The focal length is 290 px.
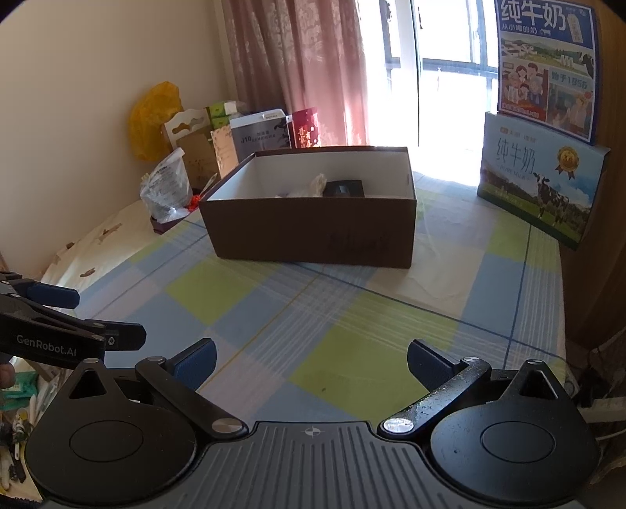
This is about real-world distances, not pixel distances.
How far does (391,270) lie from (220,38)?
2302mm

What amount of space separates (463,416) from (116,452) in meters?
0.08

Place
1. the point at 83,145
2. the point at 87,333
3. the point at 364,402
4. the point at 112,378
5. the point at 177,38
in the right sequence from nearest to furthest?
the point at 112,378 → the point at 87,333 → the point at 364,402 → the point at 83,145 → the point at 177,38

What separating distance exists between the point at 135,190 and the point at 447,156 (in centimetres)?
200.4

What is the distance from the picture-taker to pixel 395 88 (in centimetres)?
145.0

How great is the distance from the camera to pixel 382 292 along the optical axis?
40.9 centimetres

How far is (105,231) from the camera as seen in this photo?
54.70 inches

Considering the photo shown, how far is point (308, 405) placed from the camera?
291 mm

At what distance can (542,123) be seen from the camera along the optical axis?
0.38 m

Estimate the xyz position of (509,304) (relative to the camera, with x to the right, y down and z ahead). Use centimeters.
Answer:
(28.1, 4.7, 34.9)

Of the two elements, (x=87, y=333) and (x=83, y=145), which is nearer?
(x=87, y=333)

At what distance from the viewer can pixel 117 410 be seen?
5.3 cm

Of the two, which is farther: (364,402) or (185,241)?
(185,241)

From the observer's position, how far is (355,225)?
0.41 meters

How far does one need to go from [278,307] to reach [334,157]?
35.3 centimetres

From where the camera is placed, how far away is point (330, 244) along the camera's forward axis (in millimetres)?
441

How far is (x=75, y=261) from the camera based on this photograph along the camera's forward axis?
3.943 ft

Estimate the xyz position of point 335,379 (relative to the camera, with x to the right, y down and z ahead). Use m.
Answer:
(0.026, 0.122, 0.312)

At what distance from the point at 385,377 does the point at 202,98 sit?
2217 mm

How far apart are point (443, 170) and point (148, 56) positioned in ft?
6.28

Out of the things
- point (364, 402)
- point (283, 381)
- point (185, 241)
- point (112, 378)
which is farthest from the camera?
point (185, 241)

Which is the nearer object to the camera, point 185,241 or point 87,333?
point 87,333

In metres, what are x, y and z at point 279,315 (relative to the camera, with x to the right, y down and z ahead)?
(-0.045, 0.061, 0.401)
